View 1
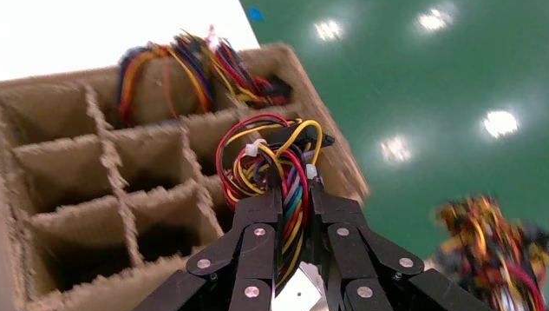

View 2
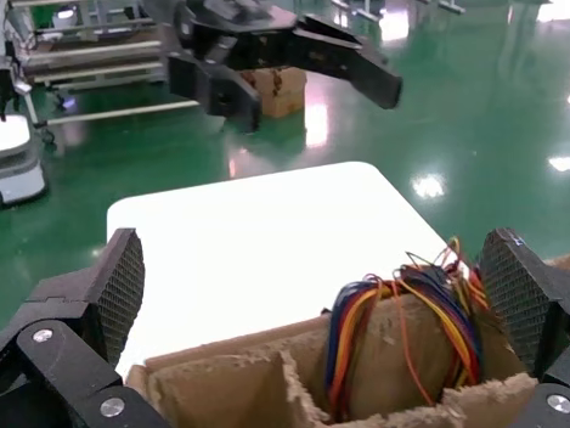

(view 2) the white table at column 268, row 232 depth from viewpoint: 1.0 metres.
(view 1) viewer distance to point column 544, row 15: 2.8 metres.
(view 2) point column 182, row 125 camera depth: 3.2 metres.
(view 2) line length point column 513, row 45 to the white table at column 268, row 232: 4.0 metres.
